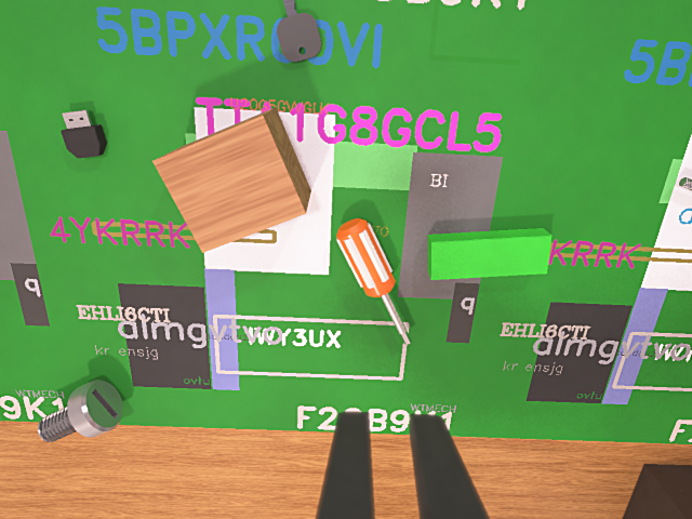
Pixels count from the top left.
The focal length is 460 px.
- the plug at (82, 135) z-depth: 27.0 centimeters
- the key at (297, 34) z-depth: 25.6 centimeters
- the bolt at (84, 413) z-depth: 31.5 centimeters
- the screwdriver at (370, 266) z-depth: 29.1 centimeters
- the block at (237, 181) z-depth: 24.1 centimeters
- point (270, 455) z-depth: 131.2 centimeters
